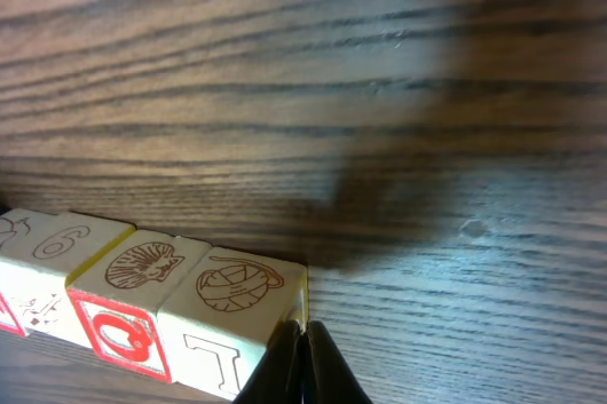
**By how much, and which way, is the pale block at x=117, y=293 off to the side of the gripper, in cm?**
left: 4.9

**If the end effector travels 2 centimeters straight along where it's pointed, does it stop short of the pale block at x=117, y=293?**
no

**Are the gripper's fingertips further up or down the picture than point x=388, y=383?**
up

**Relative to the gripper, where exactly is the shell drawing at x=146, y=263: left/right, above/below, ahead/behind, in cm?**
left: 4.5, then up: 1.0, then forward: 2.0

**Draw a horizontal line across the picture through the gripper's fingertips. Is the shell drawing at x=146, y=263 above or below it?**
above

